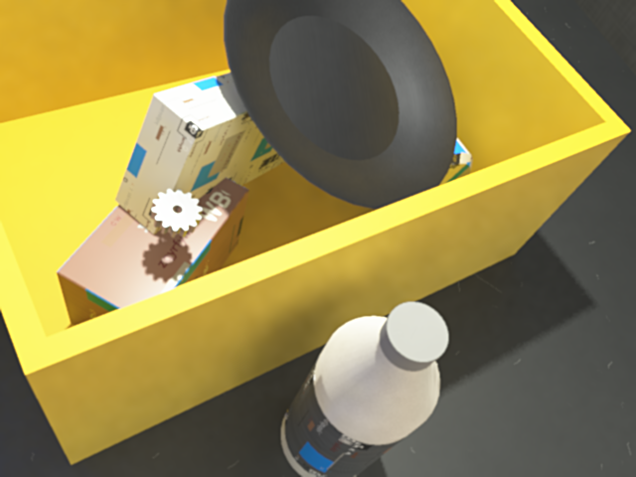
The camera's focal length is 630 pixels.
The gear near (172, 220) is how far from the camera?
approx. 0.374 meters
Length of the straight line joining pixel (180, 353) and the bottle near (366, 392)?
approx. 0.102 meters
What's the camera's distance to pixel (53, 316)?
approx. 0.448 meters
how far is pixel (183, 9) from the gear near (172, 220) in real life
approx. 0.236 meters
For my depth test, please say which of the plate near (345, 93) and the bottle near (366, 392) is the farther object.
the plate
